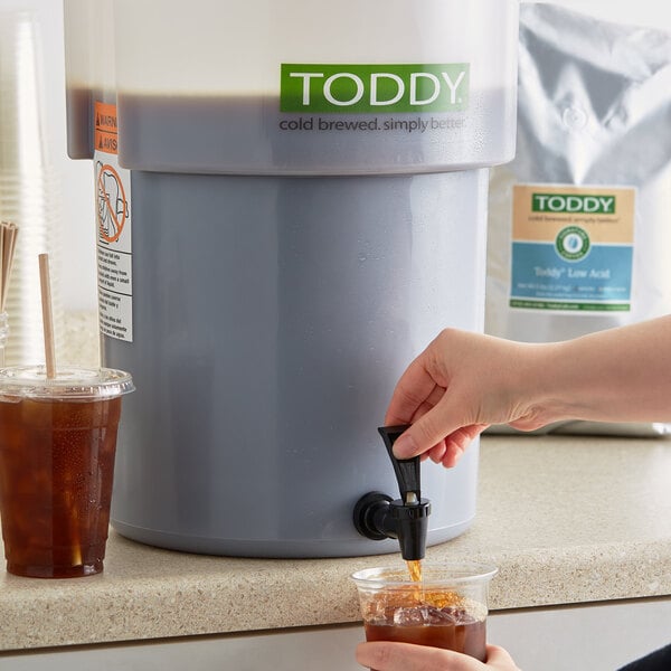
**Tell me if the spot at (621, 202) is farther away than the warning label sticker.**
Yes

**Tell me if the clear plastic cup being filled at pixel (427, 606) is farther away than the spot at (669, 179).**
No

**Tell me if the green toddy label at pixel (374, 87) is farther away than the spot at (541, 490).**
No

